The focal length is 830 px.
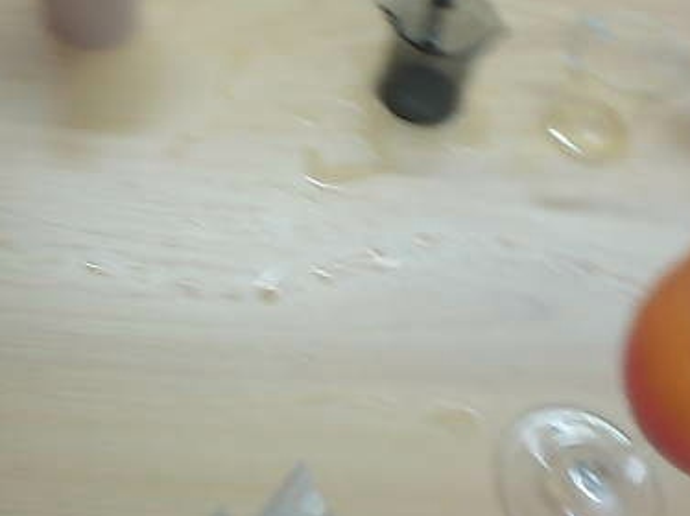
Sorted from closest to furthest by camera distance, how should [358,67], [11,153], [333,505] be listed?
[333,505] < [11,153] < [358,67]

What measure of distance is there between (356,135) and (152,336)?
0.17m

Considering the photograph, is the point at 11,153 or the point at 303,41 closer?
the point at 11,153

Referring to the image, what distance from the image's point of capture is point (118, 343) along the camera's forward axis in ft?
1.29

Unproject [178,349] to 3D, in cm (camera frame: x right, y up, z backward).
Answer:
(-8.0, -4.4, -39.7)

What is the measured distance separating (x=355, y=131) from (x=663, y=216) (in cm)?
17.9

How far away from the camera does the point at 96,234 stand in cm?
42.0

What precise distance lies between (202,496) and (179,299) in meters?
0.10

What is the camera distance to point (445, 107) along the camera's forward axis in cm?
47.8

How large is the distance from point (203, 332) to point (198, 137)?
0.12 meters

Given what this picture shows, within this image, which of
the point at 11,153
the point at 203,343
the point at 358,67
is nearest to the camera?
the point at 203,343

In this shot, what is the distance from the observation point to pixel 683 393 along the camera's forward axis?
24.9cm

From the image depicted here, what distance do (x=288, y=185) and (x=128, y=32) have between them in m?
0.14

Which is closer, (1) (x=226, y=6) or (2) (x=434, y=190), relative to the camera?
(2) (x=434, y=190)

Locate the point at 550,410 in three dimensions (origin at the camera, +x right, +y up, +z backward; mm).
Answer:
(98, -73, -410)

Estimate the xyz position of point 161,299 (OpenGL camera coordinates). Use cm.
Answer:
(-9.0, -2.0, -40.8)

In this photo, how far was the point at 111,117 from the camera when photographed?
45.7 cm

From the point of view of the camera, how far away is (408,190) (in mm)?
461

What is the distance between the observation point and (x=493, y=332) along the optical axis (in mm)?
426

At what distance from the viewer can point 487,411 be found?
1.328ft

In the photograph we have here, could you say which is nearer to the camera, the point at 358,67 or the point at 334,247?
the point at 334,247

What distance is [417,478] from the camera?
1.260ft
